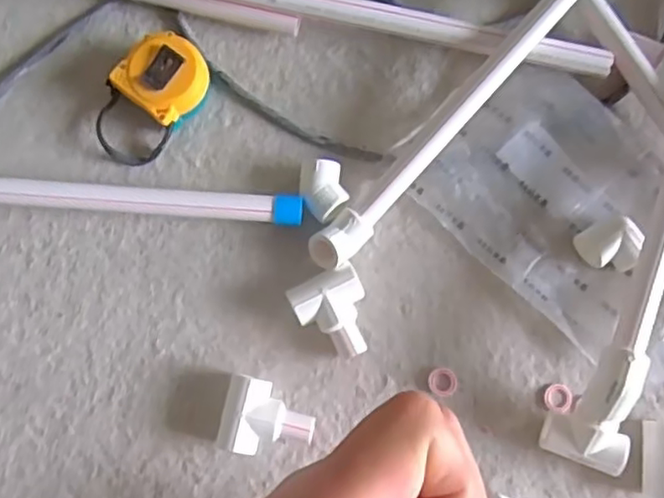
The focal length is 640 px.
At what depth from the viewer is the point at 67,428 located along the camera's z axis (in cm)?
48.1

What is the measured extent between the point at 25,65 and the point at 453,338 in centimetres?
41.0

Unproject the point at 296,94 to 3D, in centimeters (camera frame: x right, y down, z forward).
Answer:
(-2.9, -12.7, 52.6)

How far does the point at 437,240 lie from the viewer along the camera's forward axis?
50.9cm

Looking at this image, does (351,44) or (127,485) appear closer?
(127,485)

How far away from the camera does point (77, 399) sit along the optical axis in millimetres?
484

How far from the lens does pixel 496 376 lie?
19.39 inches

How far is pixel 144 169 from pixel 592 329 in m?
0.368

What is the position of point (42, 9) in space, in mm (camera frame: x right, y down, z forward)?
(-246, -203, 538)

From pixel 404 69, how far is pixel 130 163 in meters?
0.236

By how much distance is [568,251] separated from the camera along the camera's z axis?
1.667 feet

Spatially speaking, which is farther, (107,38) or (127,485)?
(107,38)

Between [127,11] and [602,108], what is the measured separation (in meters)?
0.393

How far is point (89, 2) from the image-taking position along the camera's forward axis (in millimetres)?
544

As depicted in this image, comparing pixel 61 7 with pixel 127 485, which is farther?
pixel 61 7

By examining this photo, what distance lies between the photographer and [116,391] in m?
0.486

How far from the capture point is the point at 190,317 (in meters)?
0.497

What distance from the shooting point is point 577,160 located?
0.515 m

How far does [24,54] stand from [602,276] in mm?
502

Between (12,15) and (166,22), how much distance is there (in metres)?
0.131

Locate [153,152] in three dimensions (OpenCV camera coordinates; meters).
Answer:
(-0.143, -0.077, 0.510)
